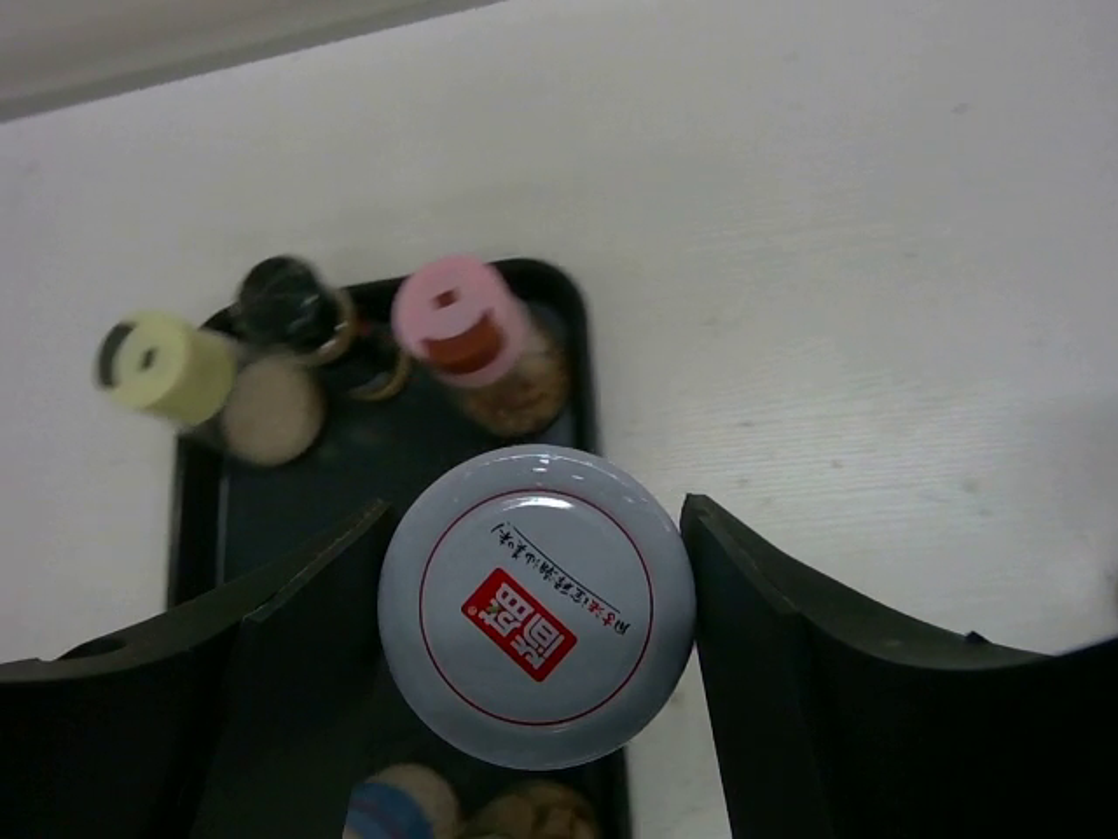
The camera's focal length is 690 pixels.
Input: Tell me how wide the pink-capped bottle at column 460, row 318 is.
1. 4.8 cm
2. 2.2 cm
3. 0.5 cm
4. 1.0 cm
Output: 1. 4.8 cm
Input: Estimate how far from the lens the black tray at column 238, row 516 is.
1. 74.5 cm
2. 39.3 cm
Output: 2. 39.3 cm
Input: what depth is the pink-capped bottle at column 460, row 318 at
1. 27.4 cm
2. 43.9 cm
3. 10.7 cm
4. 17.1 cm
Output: 1. 27.4 cm
